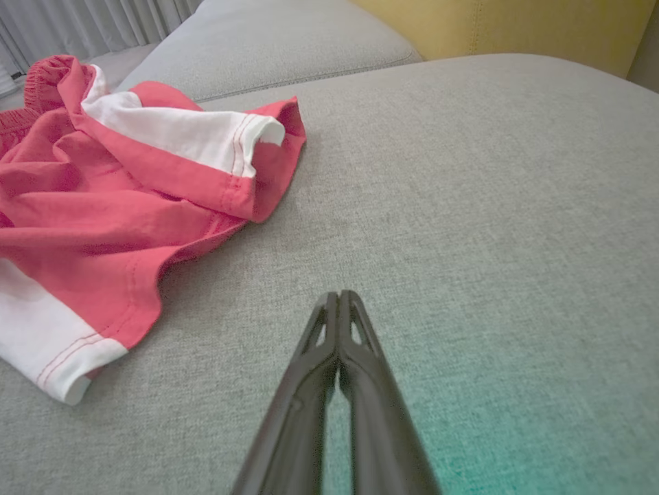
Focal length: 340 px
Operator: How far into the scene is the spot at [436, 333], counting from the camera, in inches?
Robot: Estimated at 5.1 in.
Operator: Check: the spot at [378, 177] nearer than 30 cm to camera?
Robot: yes
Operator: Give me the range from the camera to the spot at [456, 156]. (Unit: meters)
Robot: I'd estimate 0.211 m.
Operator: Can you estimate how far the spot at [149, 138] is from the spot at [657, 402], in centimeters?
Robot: I get 24.0 cm.
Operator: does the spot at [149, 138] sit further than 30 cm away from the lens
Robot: no
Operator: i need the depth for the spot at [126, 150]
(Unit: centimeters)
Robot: It's roughly 18.5 cm from the lens.
